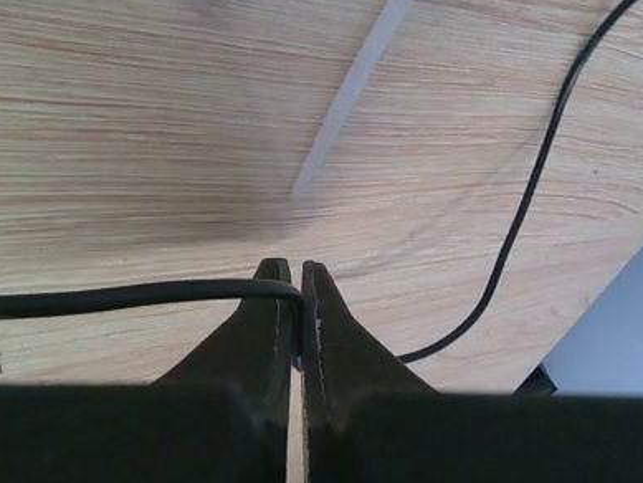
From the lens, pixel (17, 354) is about 137 millimeters away.
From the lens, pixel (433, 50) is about 140 millimeters away.
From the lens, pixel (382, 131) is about 151 millimeters away.
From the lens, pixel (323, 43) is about 121 millimeters away.
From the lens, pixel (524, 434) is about 34 millimeters away.
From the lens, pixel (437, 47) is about 140 millimeters away.
